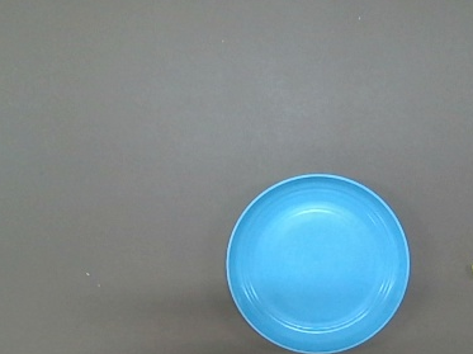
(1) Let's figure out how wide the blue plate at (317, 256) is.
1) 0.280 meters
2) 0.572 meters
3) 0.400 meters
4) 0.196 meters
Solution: 4)
